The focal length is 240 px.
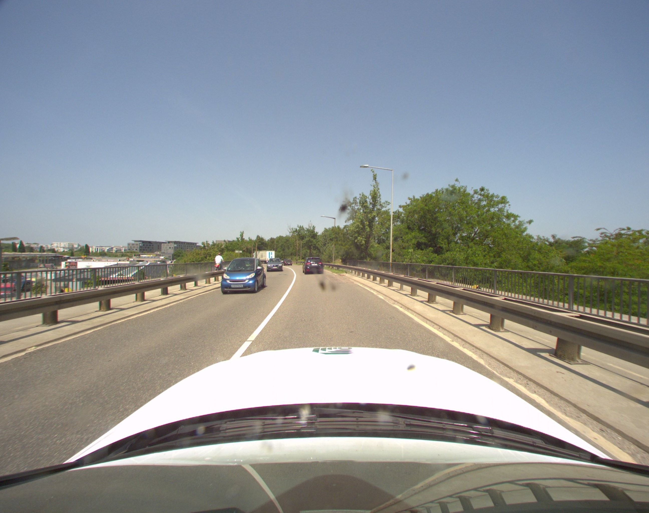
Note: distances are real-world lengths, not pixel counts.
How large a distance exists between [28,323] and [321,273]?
1893 centimetres

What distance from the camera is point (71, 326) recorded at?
5.31 metres

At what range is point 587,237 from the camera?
2821 cm

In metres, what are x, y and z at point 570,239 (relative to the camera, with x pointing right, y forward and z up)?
(26.27, 26.42, 1.63)

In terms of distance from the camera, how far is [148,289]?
787 centimetres

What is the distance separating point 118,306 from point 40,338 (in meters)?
2.72

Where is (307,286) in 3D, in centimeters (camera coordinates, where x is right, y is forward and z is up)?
(-110, 1237, -160)

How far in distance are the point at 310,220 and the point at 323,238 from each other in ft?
41.7

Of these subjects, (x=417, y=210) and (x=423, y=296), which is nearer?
(x=423, y=296)

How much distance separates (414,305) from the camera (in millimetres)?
7043

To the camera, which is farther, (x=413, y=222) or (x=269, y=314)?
(x=413, y=222)

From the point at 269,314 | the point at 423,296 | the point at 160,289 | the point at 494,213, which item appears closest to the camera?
the point at 269,314

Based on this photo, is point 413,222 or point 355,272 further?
point 413,222

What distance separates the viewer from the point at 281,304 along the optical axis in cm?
783

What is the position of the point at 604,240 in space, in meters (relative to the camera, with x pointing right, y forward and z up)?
(25.63, 22.62, 1.34)

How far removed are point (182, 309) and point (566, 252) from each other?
31.9 meters

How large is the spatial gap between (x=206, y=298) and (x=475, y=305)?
878cm

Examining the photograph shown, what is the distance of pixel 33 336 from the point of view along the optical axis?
4621 millimetres

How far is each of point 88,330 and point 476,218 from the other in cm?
2273

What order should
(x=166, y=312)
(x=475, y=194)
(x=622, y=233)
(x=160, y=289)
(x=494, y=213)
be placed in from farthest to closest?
1. (x=622, y=233)
2. (x=475, y=194)
3. (x=494, y=213)
4. (x=160, y=289)
5. (x=166, y=312)

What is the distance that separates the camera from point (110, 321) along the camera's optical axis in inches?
232

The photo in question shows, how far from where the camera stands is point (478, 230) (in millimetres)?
21721

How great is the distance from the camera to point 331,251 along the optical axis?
54574 mm
